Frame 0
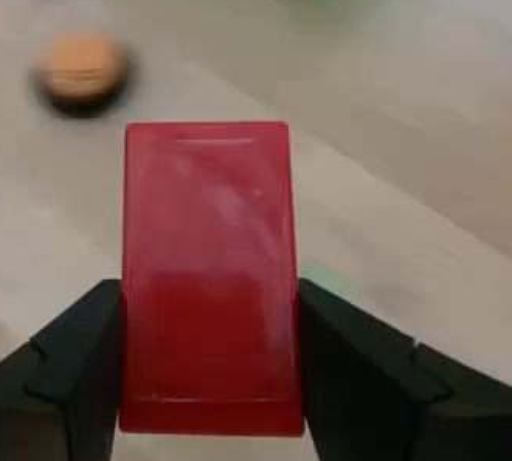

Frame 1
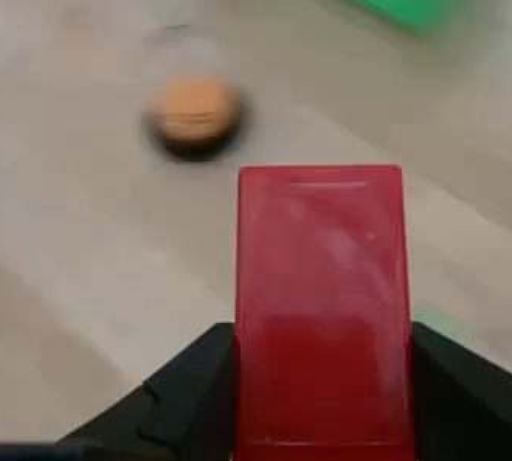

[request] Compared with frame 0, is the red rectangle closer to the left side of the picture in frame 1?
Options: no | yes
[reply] no
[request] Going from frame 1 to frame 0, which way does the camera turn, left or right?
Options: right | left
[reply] right
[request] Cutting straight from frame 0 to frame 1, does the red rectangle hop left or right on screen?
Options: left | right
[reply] right
